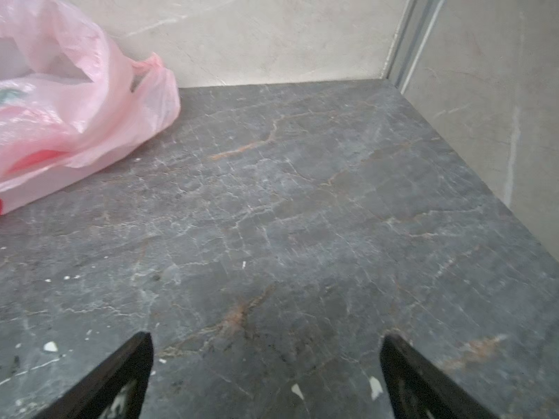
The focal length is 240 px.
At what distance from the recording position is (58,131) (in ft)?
0.62

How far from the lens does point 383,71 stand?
437 millimetres

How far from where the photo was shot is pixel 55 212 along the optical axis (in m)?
0.21

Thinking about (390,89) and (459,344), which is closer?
(459,344)

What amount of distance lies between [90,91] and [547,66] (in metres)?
0.45

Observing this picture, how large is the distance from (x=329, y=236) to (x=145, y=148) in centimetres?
23.2

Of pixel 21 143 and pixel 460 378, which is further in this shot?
pixel 21 143

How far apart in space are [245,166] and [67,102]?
16.7 centimetres

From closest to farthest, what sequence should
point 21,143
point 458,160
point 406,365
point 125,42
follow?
point 406,365
point 21,143
point 458,160
point 125,42

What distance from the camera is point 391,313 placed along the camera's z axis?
0.569ft

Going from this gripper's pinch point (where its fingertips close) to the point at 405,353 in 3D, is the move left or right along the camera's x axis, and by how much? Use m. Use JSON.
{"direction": "right", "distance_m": 0.048}

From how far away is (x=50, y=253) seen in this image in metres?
0.19

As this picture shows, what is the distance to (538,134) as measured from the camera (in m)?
0.26

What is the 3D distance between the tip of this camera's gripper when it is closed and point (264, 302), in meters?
0.08

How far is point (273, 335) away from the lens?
6.31 inches

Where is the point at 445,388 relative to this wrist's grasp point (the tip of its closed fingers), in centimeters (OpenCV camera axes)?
(5.1, -0.5, -2.8)

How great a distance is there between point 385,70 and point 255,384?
0.49 meters

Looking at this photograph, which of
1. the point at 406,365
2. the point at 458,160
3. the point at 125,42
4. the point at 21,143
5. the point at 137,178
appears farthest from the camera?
the point at 125,42

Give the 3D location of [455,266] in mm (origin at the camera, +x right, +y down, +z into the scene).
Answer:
(142, 44, 198)

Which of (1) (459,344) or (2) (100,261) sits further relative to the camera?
(2) (100,261)

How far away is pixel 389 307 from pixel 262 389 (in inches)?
4.03

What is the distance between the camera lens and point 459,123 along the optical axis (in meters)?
0.34

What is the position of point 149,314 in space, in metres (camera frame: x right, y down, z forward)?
(-0.093, 0.071, 0.163)

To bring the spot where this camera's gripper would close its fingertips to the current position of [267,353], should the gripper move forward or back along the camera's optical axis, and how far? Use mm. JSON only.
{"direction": "forward", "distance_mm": 60}

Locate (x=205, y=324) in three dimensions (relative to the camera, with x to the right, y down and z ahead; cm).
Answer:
(-5.2, 7.5, 16.2)

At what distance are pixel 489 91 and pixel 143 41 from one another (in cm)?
47.4

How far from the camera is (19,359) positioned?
0.468 ft
